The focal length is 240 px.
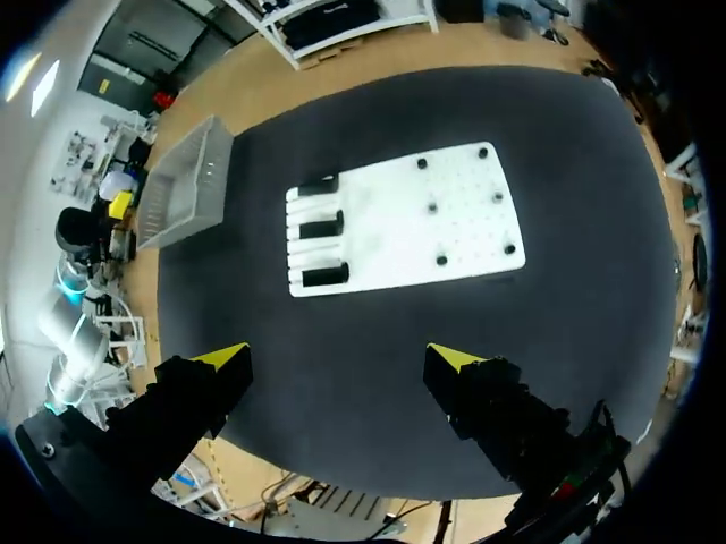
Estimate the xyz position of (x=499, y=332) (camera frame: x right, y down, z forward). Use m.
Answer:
(0.169, 0.076, 0.221)

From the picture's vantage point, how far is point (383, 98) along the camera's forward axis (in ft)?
1.00

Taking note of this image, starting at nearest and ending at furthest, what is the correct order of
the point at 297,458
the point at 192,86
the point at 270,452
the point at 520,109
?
the point at 520,109 → the point at 297,458 → the point at 270,452 → the point at 192,86

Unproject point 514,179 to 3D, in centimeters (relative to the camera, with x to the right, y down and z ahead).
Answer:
(20.2, -10.3, 22.6)

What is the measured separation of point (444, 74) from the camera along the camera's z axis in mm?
269

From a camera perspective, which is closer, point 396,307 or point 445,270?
point 445,270

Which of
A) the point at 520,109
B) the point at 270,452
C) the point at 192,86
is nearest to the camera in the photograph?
the point at 520,109

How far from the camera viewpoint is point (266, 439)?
1.071ft

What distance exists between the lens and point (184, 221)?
0.35 meters

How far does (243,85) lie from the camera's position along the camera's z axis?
1731mm

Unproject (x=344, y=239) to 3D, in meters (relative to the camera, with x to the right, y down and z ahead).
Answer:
(-0.004, -0.031, 0.299)

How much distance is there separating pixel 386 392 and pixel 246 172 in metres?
0.43

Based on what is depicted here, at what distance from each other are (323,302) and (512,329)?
235 millimetres

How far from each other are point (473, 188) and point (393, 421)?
0.989 ft

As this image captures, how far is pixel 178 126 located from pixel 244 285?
3404 mm

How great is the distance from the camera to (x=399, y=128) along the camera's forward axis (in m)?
0.29

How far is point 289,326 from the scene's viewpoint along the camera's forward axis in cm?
32.5

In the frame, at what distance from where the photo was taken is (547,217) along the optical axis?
0.21 metres

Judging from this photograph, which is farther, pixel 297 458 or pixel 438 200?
pixel 297 458

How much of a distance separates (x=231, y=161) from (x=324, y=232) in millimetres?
310

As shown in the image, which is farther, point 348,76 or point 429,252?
point 348,76

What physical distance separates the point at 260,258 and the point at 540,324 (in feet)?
1.30

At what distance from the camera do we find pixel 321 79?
134.4cm
